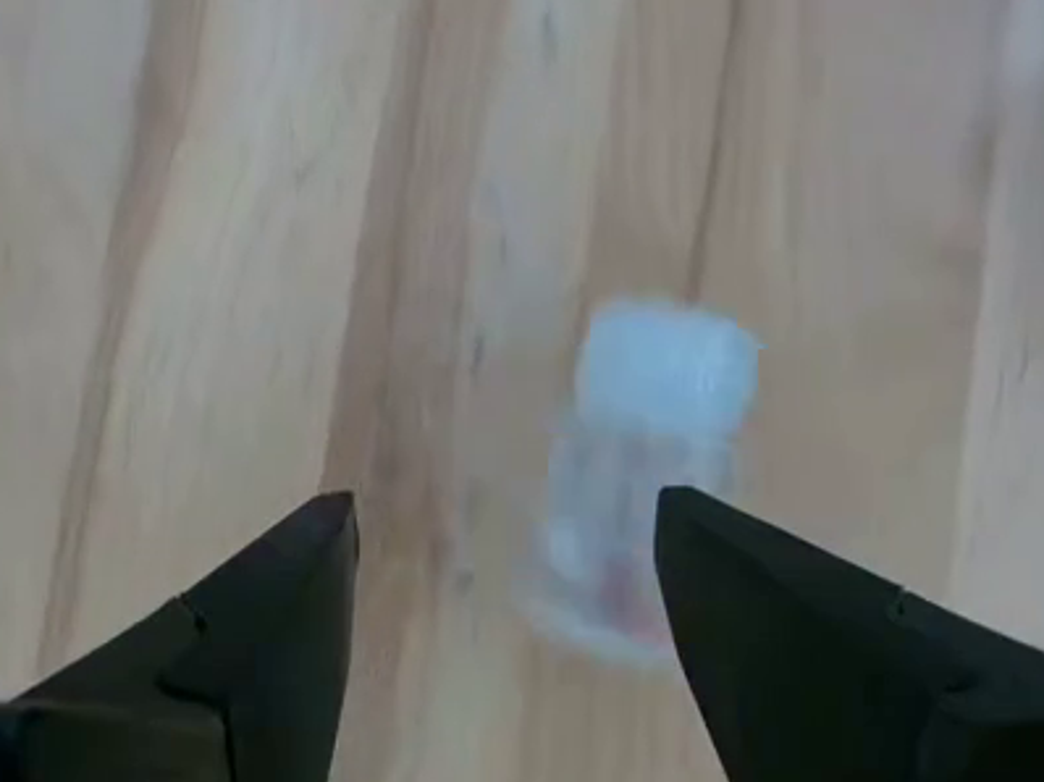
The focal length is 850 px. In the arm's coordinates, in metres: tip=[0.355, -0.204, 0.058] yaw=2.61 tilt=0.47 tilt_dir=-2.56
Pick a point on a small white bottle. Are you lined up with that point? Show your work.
Small white bottle: pixel (664, 371)
Spot straight below the gripper: (408, 484)
Error right in the picture ≈ 0.053 m
Error up in the picture ≈ 0.023 m
Picture right, in the arm's axes = (cos(yaw), sin(yaw)) = (cos(2.61), sin(2.61)) = (-0.862, 0.507)
Picture up, in the arm's axes = (-sin(yaw), cos(yaw)) = (-0.507, -0.862)
Move = error right × picture right + error up × picture up = 0.053 × (-0.862, 0.507) + 0.023 × (-0.507, -0.862) = (-0.057, 0.007) m
Goal = tip + move = (0.355, -0.204) + (-0.057, 0.007) = (0.298, -0.197) m
Distance to move = √((-0.057)² + 0.007²) = 0.057 m
Lined up (within 0.02 m)? 0.057 ≥ 0.02, so no
